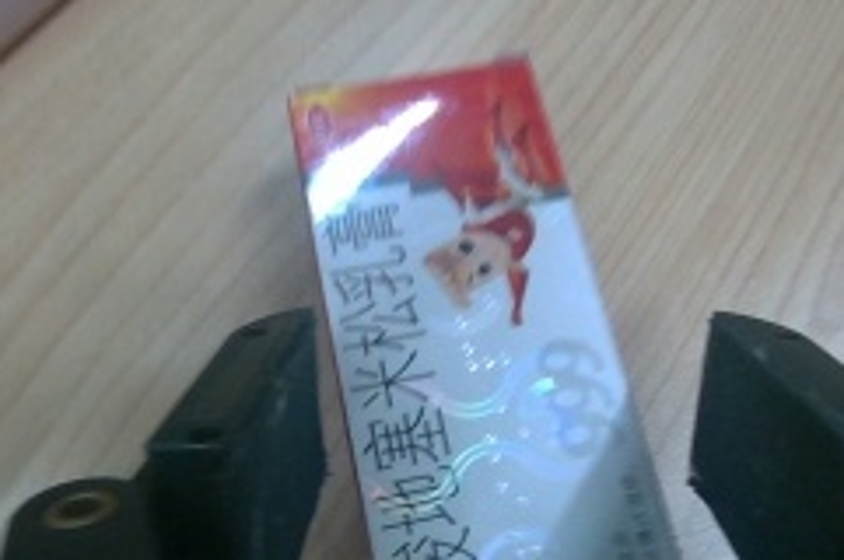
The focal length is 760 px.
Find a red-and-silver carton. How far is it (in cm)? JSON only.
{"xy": [488, 453], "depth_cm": 10.2}
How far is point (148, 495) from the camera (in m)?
0.070
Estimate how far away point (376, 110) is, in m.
0.119
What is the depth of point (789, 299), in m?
0.136
